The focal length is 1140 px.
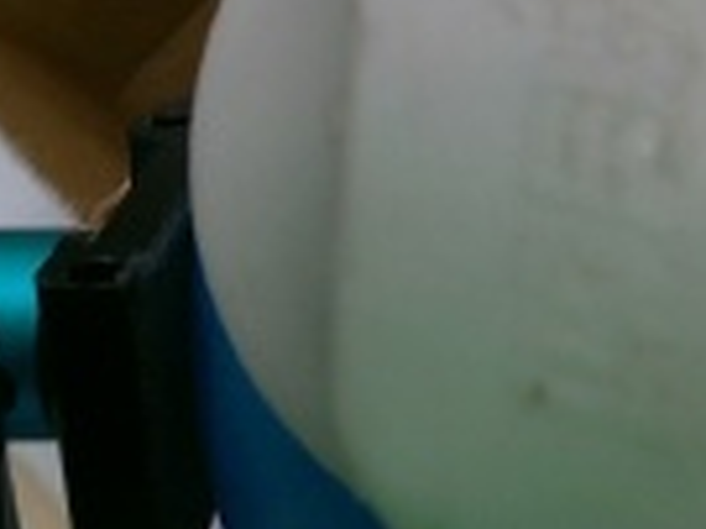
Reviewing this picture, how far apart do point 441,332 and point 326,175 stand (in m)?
0.011

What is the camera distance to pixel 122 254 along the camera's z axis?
0.279 ft

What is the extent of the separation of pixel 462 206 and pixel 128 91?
16.50 inches

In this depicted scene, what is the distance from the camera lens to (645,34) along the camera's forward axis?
6.3 centimetres

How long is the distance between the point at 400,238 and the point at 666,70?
0.71 inches

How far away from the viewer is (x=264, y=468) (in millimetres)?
86

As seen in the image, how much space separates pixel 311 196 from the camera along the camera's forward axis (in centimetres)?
6.9

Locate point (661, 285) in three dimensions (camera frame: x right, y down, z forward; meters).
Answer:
(0.017, 0.001, 0.063)

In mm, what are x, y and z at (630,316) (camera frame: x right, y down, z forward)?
(16, 3, 64)

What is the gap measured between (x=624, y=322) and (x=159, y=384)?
0.123 feet

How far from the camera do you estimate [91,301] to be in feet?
0.268

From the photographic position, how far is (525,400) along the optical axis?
0.065 m

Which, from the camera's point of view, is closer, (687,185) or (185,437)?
(687,185)

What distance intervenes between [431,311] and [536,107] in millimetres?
13

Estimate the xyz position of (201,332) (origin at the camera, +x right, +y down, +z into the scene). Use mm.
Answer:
(-11, 5, 90)

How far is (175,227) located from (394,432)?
3.0cm

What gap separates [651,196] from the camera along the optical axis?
63 mm

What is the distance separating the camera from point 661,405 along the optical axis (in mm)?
64

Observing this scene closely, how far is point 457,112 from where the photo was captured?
65 millimetres
